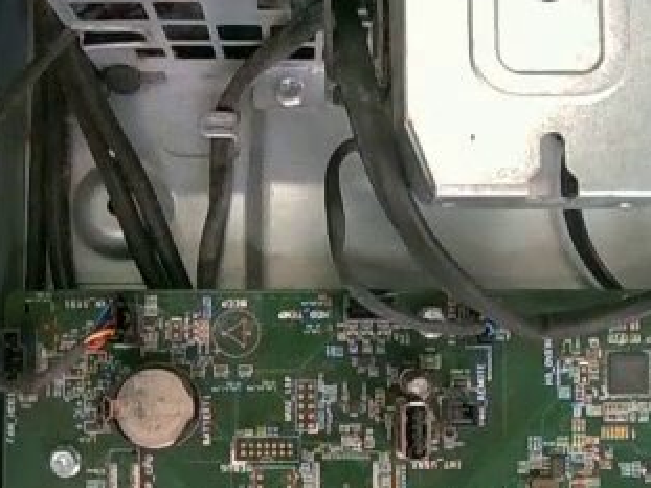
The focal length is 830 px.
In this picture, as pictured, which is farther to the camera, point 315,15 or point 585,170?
point 315,15

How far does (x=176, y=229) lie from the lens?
23.4cm

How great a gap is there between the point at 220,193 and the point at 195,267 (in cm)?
2.2

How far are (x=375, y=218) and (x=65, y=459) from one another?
0.104 m

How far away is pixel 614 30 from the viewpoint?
14.0 cm

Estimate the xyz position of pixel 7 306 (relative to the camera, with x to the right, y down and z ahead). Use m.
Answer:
(-0.082, 0.016, 0.212)

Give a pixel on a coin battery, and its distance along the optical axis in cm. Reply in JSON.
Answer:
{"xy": [153, 407], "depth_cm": 20.5}

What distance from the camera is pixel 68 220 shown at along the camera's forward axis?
23.3cm

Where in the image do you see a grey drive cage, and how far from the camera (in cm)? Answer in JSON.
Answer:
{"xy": [555, 9], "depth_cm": 14.1}

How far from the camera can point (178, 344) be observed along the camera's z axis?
0.701 ft

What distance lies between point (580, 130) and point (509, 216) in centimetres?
9.6

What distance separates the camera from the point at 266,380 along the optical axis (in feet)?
0.699

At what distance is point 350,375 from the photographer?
21.4 centimetres

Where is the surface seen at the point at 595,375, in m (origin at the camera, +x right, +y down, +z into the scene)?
(0.071, 0.035, 0.215)

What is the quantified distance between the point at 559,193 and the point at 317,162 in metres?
0.104

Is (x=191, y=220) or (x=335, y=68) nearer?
(x=335, y=68)

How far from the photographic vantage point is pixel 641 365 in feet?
0.707

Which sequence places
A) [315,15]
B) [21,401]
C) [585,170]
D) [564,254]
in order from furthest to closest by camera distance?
[564,254]
[21,401]
[315,15]
[585,170]

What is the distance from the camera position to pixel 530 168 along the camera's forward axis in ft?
0.453
